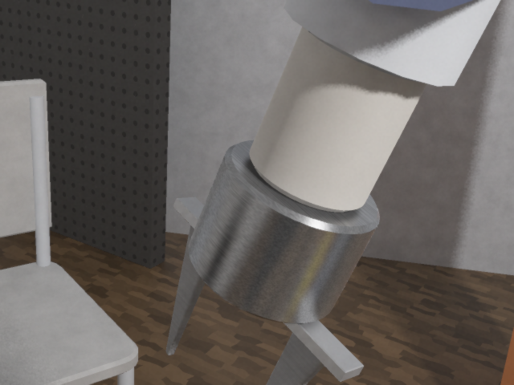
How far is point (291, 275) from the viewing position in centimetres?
28.2

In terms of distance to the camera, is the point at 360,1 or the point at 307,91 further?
the point at 307,91

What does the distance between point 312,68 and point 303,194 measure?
0.163ft

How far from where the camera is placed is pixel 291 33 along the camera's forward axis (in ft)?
7.961

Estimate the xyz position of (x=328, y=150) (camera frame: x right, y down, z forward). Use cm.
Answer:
(2.8, -1.6, 26.7)

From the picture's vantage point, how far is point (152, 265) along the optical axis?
2.464m

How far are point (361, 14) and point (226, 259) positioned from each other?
0.369 feet

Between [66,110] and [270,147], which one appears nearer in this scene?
[270,147]

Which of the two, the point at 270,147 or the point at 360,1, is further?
the point at 270,147

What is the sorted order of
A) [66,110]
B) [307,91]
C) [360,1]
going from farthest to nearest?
[66,110] → [307,91] → [360,1]

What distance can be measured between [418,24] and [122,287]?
218.1 cm

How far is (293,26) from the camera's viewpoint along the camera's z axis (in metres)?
2.417

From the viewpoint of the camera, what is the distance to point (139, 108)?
228.2cm

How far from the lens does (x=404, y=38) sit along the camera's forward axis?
0.239 meters

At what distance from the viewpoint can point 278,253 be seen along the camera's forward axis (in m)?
0.277

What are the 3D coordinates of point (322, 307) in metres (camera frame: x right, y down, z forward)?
(0.028, 0.050, 0.300)

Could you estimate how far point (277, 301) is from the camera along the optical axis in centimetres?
28.8

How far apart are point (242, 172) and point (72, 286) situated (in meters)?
1.176

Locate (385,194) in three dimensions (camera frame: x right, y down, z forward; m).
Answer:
(0.477, 0.007, 2.578)

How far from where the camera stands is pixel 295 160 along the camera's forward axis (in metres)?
0.272

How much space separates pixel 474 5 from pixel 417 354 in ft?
6.404

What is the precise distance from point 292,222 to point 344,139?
3.8 centimetres

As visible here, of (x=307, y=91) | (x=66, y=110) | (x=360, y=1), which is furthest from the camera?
(x=66, y=110)
